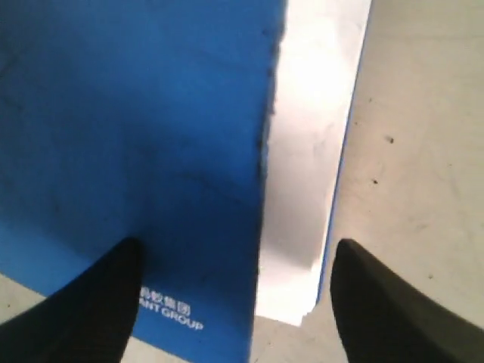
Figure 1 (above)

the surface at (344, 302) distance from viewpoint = 95 mm.
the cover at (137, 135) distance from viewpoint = 111 mm.
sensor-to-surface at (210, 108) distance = 102 mm.
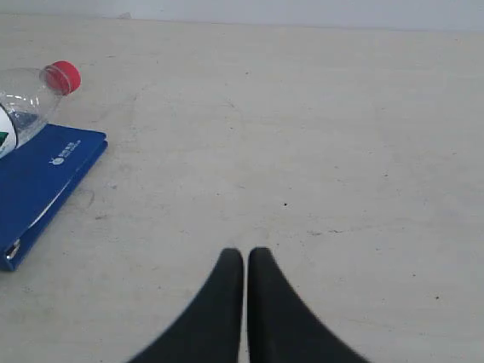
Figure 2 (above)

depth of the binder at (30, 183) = 347 mm.
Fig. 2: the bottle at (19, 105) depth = 360 mm.
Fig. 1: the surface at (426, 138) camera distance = 129 mm.
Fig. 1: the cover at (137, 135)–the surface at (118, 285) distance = 43 mm.
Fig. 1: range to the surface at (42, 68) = 115 mm.
